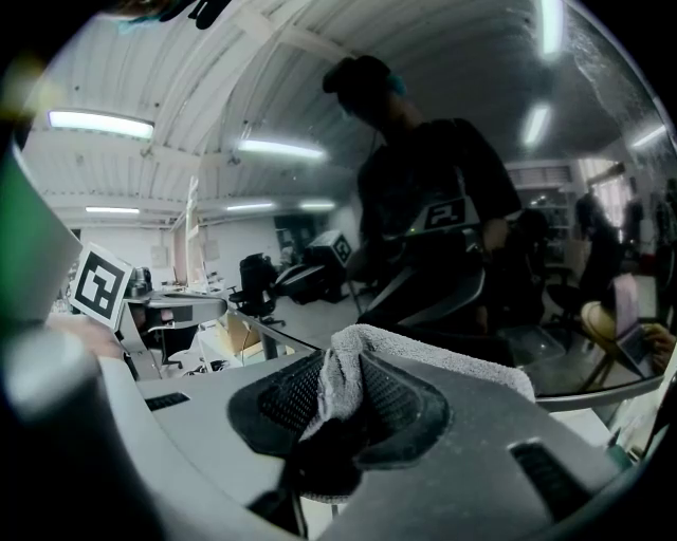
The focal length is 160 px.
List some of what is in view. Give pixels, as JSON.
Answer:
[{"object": "cloth", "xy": [434, 354]}]

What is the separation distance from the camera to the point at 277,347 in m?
0.569
